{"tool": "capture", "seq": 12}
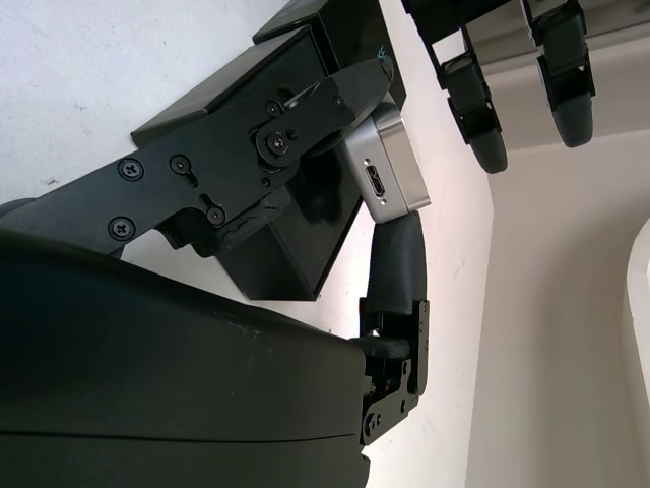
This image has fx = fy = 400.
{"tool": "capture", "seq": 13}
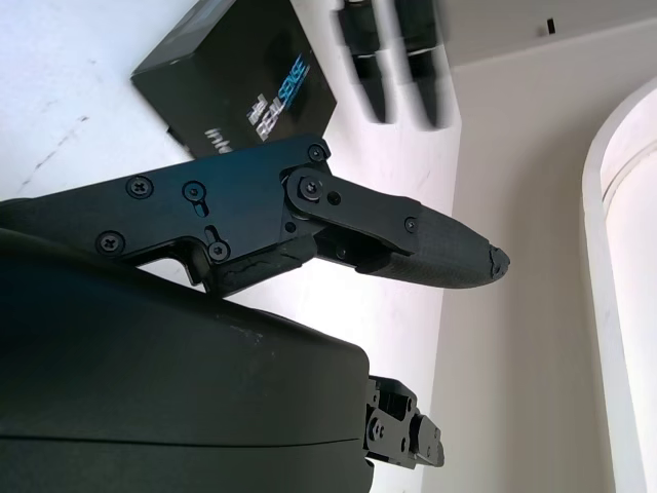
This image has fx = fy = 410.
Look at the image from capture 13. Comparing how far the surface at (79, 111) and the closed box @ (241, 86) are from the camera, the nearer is the surface at (79, 111).
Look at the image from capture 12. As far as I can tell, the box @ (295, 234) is 15.9 centimeters from the camera.
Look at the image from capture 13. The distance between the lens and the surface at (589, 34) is 95.3 centimeters.
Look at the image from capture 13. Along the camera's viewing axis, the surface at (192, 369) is 6.0 centimeters out.
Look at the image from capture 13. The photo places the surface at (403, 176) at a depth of 57.5 centimeters.
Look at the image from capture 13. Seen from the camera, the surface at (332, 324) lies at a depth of 37.0 centimeters.
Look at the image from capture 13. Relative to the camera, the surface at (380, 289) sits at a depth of 48.1 centimeters.
